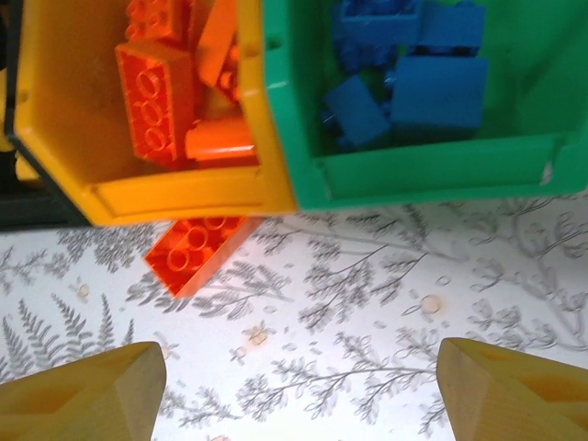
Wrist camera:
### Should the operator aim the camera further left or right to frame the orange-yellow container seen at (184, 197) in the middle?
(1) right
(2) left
2

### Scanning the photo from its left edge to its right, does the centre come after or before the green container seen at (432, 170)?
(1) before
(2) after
1

